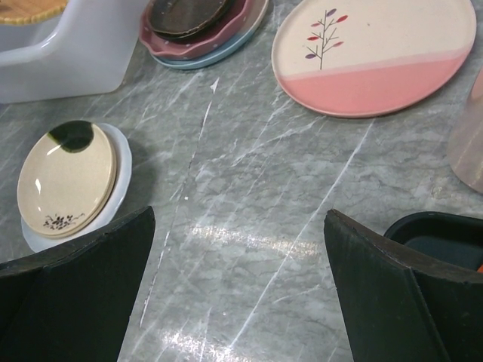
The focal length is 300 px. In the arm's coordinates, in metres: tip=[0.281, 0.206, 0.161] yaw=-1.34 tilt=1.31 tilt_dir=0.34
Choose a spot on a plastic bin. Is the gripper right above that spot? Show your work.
Plastic bin: at (76, 53)
Where the gripper would land: (304, 260)
Error right in the picture ≈ -0.261 m
Error up in the picture ≈ 0.264 m
Picture right, in the arm's axes = (cos(yaw), sin(yaw)) = (cos(-1.34), sin(-1.34)) = (0.229, -0.973)
Picture up, in the arm's axes = (-sin(yaw), cos(yaw)) = (0.973, 0.229)
Move = error right × picture right + error up × picture up = -0.261 × (0.229, -0.973) + 0.264 × (0.973, 0.229) = (0.197, 0.314) m
Goal = tip + move = (0.281, 0.206) + (0.197, 0.314) = (0.478, 0.520) m
Distance to move = √(0.197² + 0.314²) = 0.371 m
Lined up (within 0.02 m)? 0.371 ≥ 0.02, so no
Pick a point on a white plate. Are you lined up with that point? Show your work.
White plate: at (38, 243)
Where the gripper would land: (304, 260)
Error right in the picture ≈ -0.318 m
Error up in the picture ≈ 0.028 m
Picture right, in the arm's axes = (cos(yaw), sin(yaw)) = (cos(-1.34), sin(-1.34)) = (0.229, -0.973)
Picture up, in the arm's axes = (-sin(yaw), cos(yaw)) = (0.973, 0.229)
Move = error right × picture right + error up × picture up = -0.318 × (0.229, -0.973) + 0.028 × (0.973, 0.229) = (-0.046, 0.316) m
Goal = tip + move = (0.281, 0.206) + (-0.046, 0.316) = (0.235, 0.522) m
Distance to move = √((-0.046)² + 0.316²) = 0.319 m
Lined up (within 0.02 m)? 0.319 ≥ 0.02, so no
